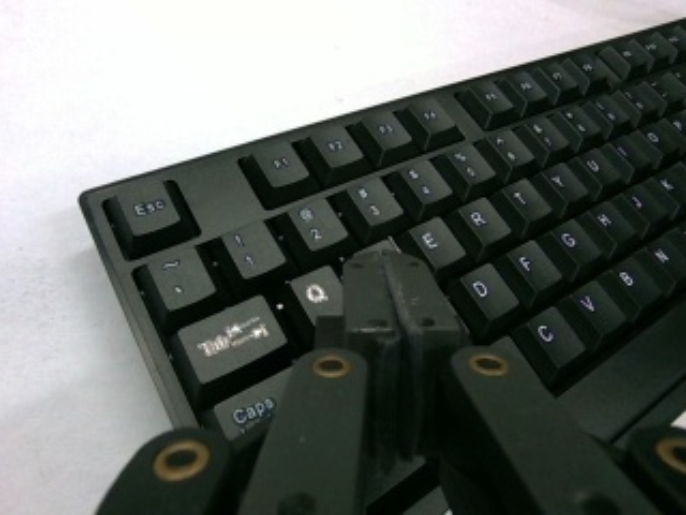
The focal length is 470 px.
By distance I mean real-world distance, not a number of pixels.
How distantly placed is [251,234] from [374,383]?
0.06 meters

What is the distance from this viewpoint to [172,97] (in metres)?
0.17

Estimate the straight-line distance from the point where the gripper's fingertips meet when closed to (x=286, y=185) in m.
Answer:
0.04

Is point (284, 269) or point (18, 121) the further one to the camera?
point (18, 121)

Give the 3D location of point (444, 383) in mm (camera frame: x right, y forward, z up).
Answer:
(15, 69, -19)

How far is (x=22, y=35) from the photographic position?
0.559 ft

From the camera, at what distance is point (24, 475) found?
0.338 feet

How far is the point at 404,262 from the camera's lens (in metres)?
0.09

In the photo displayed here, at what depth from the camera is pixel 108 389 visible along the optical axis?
116mm

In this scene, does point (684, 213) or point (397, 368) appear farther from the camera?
point (684, 213)

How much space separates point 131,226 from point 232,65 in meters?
0.10

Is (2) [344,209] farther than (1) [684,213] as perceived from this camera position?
No

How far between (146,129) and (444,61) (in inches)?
5.29

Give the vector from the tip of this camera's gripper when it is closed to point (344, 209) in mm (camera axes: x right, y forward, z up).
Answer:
(-9, 22, 22)

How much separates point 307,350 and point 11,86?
0.455ft

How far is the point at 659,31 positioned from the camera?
22.5 centimetres

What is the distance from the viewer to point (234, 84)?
0.587ft

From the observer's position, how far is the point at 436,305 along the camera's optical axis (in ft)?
0.26

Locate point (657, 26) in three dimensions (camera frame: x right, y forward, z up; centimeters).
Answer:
(15.5, 22.7, 11.3)

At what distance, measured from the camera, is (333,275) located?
0.12 meters

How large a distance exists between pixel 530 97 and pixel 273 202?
108 millimetres

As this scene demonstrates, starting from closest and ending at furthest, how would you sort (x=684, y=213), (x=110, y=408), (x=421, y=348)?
1. (x=421, y=348)
2. (x=110, y=408)
3. (x=684, y=213)

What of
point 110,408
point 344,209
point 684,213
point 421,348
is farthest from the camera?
point 684,213

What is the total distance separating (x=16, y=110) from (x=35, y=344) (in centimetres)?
8.4

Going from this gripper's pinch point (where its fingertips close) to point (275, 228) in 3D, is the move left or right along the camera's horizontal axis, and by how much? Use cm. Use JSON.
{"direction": "left", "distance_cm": 2.8}

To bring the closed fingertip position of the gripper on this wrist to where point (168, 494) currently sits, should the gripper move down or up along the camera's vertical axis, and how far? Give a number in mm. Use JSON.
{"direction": "down", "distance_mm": 17}

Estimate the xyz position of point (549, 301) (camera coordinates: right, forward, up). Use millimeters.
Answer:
(61, 137, -13)
